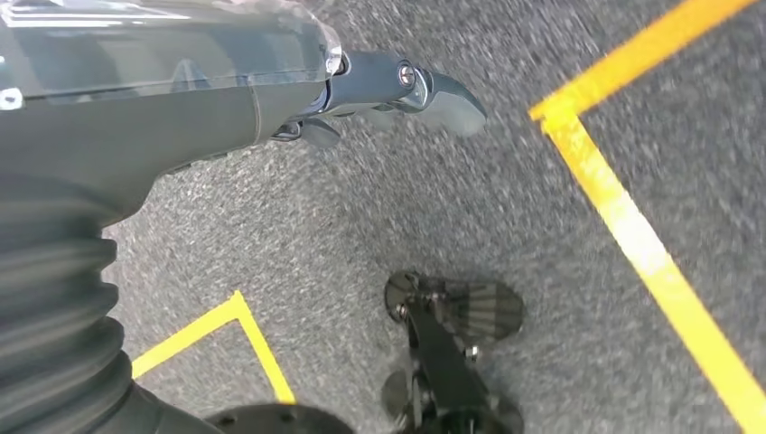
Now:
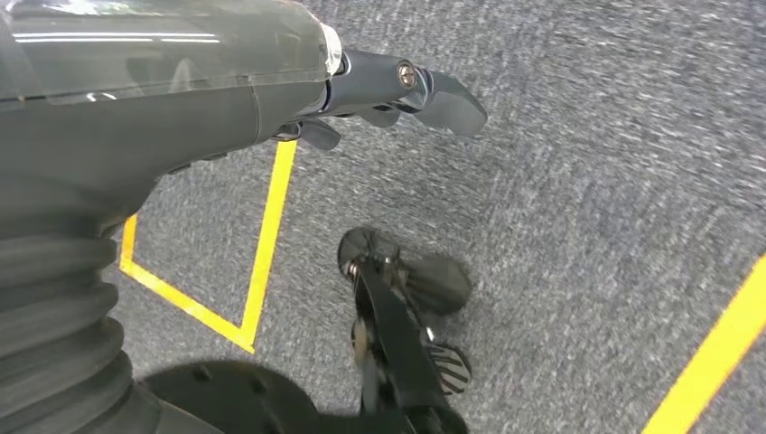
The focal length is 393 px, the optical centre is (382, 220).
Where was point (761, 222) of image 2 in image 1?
out of view
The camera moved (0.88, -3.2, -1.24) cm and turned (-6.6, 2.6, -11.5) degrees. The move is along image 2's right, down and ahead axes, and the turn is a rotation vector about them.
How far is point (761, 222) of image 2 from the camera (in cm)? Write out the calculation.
Match in image 1: out of view, so can't triangulate
Depth by eye ≈ 30.4 cm
